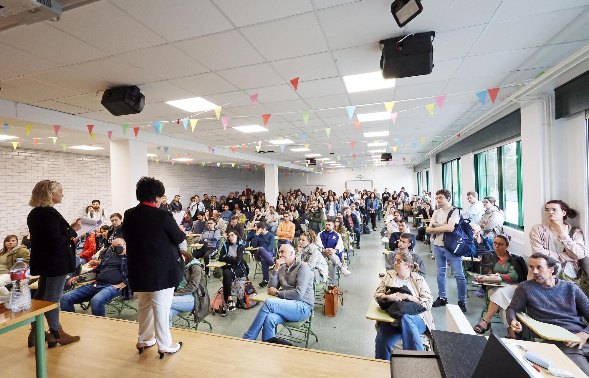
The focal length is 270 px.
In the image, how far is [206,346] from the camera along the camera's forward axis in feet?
7.25

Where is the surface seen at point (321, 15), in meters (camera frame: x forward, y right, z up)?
(2.14, 0.21, 1.36)

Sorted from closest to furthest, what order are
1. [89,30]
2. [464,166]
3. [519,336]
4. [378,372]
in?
[378,372] → [89,30] → [519,336] → [464,166]

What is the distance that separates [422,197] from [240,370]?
48.6ft

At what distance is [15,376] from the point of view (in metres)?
1.94

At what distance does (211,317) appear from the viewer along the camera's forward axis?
3604mm

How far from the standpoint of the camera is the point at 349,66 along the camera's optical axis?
307 cm

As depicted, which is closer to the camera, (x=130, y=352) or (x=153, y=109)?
(x=130, y=352)

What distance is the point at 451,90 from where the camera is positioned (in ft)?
13.1

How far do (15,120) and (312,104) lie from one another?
456 centimetres

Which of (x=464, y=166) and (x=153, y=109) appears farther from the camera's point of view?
(x=464, y=166)

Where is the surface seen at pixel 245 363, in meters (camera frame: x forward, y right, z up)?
(2.01, -0.36, -1.28)

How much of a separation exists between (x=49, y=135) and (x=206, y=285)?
18.5 ft

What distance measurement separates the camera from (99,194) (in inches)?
361

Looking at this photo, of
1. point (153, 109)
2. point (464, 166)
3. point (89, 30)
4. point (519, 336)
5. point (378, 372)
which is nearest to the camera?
point (378, 372)

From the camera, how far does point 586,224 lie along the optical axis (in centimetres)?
314

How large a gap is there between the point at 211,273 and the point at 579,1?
20.2ft

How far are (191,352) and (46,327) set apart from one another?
64.5 inches

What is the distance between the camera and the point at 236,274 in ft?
13.4

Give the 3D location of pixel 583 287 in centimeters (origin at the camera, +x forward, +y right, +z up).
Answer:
(296, 313, -107)

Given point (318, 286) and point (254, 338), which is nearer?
point (254, 338)

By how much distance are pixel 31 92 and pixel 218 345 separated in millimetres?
4077

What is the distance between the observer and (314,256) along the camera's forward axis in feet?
12.7
